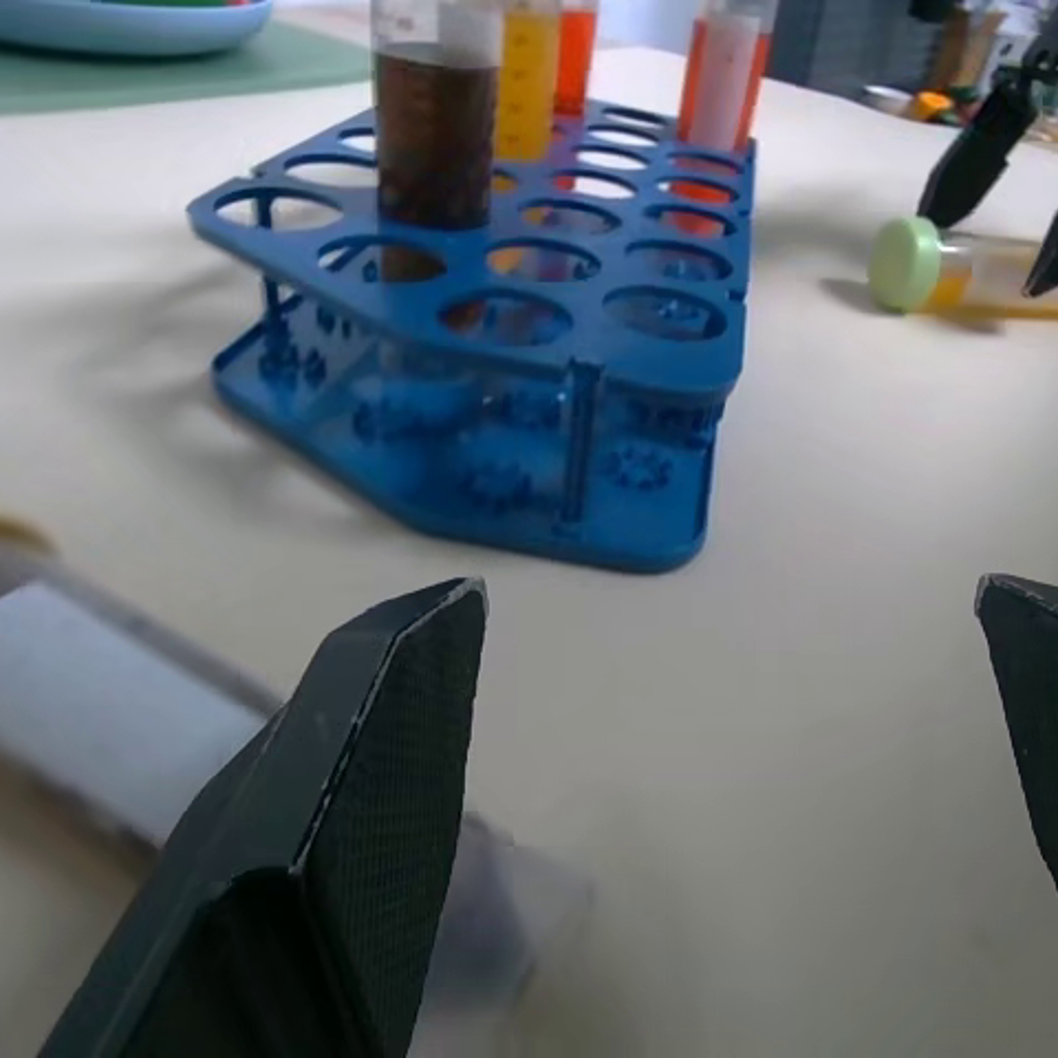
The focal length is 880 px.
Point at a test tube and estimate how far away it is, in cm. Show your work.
Location: (437, 49)
Edge pixels: (378, 114), (494, 114)
Size in pixels = 494 - 378 = 116 px
Physical size ~ 2.7 cm
Distance = focal length * physical size / size in pixels = 880 * 2.7 / 116 = 20.5 cm
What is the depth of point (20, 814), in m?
0.121
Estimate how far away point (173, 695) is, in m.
0.124
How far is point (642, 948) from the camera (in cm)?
12.3
